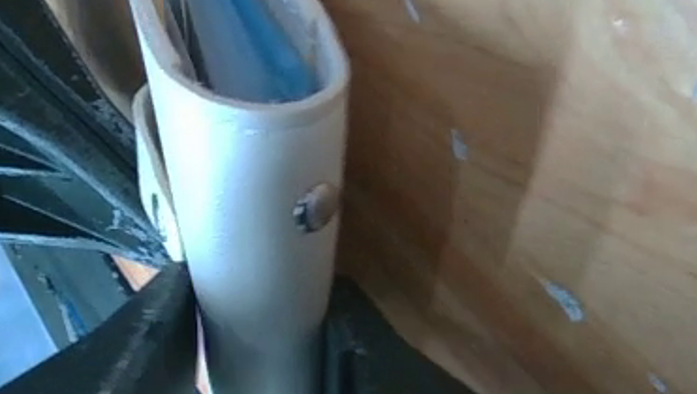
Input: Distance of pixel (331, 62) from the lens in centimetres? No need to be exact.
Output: 11 centimeters
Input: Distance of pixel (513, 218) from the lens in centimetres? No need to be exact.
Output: 11 centimeters
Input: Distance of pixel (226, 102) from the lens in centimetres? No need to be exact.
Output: 10 centimeters
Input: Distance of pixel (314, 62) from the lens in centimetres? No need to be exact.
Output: 12 centimeters
